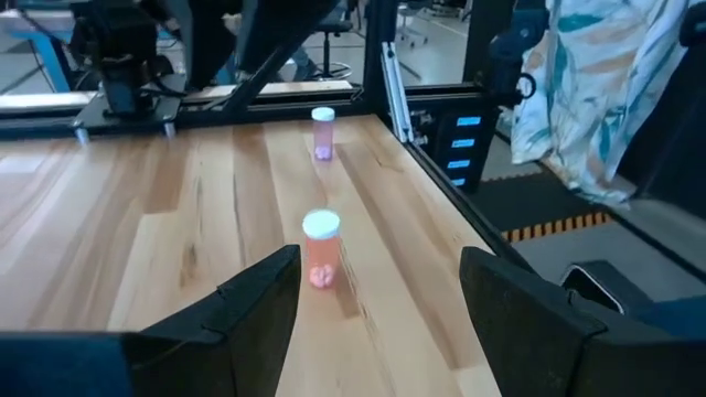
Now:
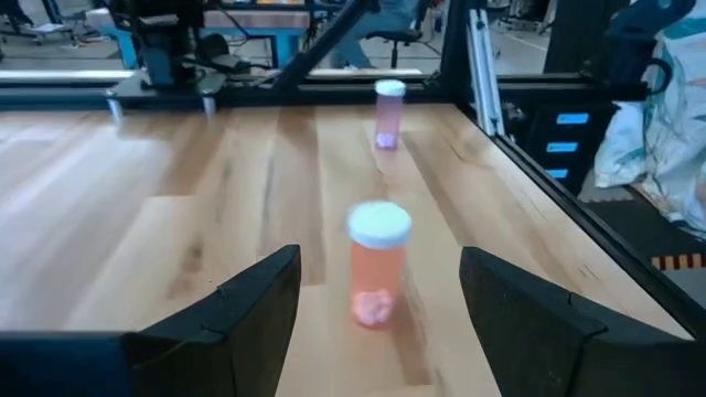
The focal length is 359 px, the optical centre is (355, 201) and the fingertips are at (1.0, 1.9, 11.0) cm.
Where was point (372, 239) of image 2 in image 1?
[319, 233]
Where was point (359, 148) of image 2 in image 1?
[302, 159]
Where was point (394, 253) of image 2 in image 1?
[334, 240]
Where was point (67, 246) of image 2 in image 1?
[90, 260]
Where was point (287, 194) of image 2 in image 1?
[252, 203]
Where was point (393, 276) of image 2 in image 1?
[333, 255]
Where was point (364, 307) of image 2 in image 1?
[316, 276]
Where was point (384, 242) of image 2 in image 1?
[327, 233]
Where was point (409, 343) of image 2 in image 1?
[346, 296]
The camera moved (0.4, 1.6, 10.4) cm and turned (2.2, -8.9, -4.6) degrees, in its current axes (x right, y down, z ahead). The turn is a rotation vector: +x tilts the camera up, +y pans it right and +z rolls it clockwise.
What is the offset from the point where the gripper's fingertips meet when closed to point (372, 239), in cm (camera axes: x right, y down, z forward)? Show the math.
Same point in image 1: (319, 233)
Lens distortion: small
With the camera's turn undone = (319, 233) rotated by (-2.2, 8.9, 4.6) degrees = (372, 246)
Parallax in y = 246 − 239 = 7 px, too small to triangulate
Estimated depth ≈ 14.9 cm
Right of the camera = (x − centre x) × depth / focal length = (372 − 355) × 14.9 / 359 = 0.7 cm
Down from the camera = (y − centre y) × depth / focal length = (239 − 201) × 14.9 / 359 = 1.6 cm
Offset = (right, down, depth) − fingertips = (0.7, 1.6, 14.9) − (1.0, 1.9, 11.0) = (-0.3, -0.3, 3.9) cm
Is that point where the fingertips would close? no
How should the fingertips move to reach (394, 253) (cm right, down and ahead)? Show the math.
Same point in image 1: (334, 240)
Lens distortion: small, but the point shifts too little to triangulate reliably
Estimated depth ≈ 15.3 cm
Right of the camera = (x − centre x) × depth / focal length = (394 − 355) × 15.3 / 359 = 1.7 cm
Down from the camera = (y − centre y) × depth / focal length = (253 − 201) × 15.3 / 359 = 2.2 cm
Offset = (right, down, depth) − fingertips = (1.7, 2.2, 15.3) − (1.0, 1.9, 11.0) = (0.7, 0.3, 4.3) cm
Is that point where the fingertips would close? no
